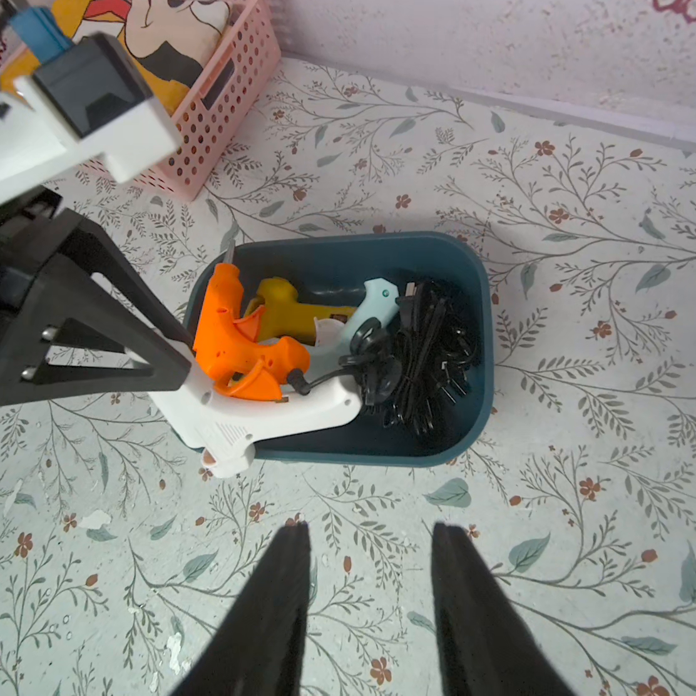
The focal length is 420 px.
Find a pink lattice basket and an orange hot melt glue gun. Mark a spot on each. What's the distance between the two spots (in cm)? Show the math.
Pink lattice basket: at (233, 79), depth: about 50.4 cm
Orange hot melt glue gun: at (230, 353), depth: about 27.5 cm
Difference across the image: about 29.5 cm
Depth difference = 50.4 - 27.5 = 22.9 cm
Total distance = sqrt(difference across the image^2 + depth difference^2) = sqrt(29.5^2 + 22.9^2) = 37.3 cm
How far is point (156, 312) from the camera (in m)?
0.222
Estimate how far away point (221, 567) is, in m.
0.334
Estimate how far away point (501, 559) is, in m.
0.294
